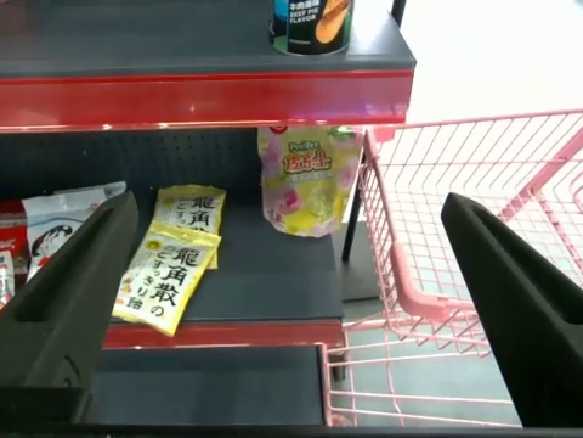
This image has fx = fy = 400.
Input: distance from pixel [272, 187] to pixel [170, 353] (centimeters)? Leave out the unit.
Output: 52.9
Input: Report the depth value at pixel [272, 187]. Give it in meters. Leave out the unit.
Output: 0.695
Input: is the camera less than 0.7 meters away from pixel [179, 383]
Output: No
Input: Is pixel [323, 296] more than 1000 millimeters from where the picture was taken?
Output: No
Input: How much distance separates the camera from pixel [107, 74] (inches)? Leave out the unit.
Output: 11.4
